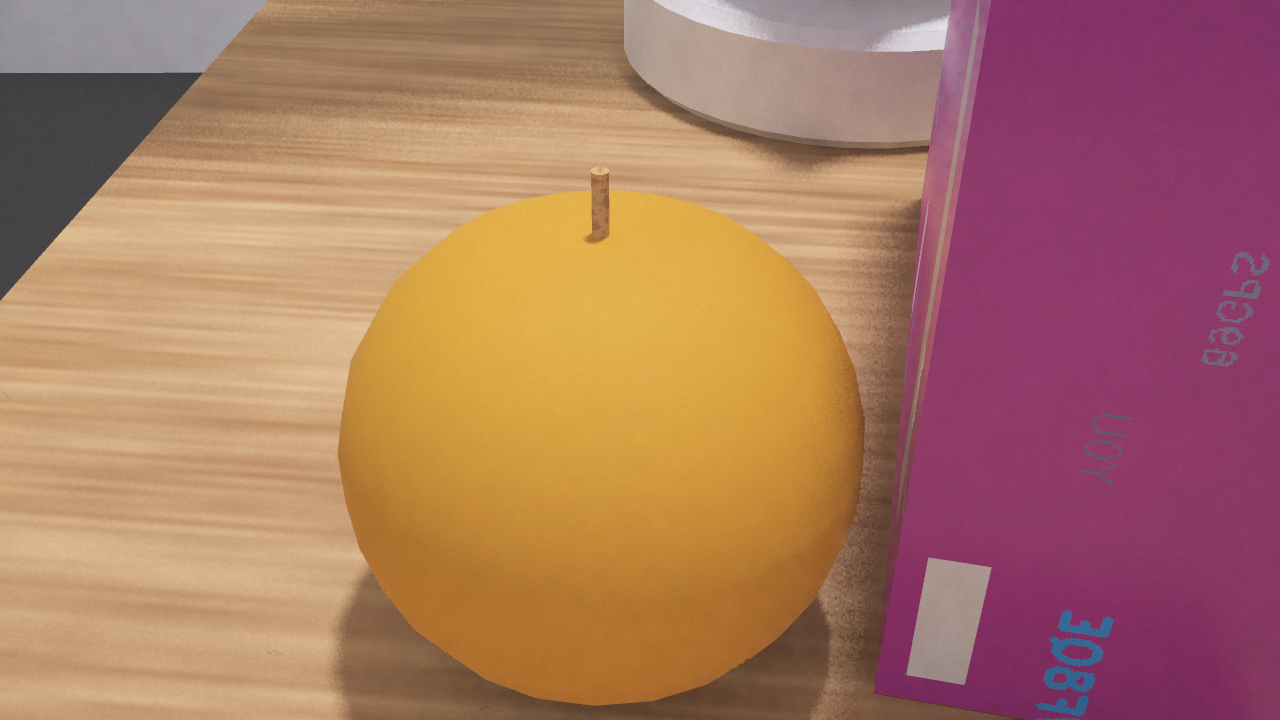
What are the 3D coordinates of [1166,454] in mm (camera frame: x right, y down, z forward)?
(71, 13, 177)

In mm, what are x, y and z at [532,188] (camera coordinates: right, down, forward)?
(-29, -46, 357)

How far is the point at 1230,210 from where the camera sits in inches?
6.12

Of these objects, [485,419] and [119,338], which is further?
[119,338]

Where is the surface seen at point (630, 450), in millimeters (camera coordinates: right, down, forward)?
(-1, 12, 170)

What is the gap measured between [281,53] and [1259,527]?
34.3cm

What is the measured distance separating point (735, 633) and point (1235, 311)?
78 millimetres

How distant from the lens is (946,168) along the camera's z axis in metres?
0.210

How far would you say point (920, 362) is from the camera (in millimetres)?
209

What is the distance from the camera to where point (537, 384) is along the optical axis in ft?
0.563

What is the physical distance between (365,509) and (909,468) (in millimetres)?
80

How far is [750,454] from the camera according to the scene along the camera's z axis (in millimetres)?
175

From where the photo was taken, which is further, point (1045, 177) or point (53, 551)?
point (53, 551)

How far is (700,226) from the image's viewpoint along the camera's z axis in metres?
0.194

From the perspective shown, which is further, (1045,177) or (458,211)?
(458,211)

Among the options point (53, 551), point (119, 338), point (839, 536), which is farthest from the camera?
point (119, 338)

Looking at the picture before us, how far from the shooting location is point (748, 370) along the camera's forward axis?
177 mm

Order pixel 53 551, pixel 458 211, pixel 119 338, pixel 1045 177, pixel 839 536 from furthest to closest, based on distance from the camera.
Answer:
pixel 458 211
pixel 119 338
pixel 53 551
pixel 839 536
pixel 1045 177

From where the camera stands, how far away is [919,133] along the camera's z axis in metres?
0.372

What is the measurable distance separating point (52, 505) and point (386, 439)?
0.107 meters

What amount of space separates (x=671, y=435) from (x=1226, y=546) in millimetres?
80

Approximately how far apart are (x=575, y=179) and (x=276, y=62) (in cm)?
12.6

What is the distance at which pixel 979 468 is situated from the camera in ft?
0.607
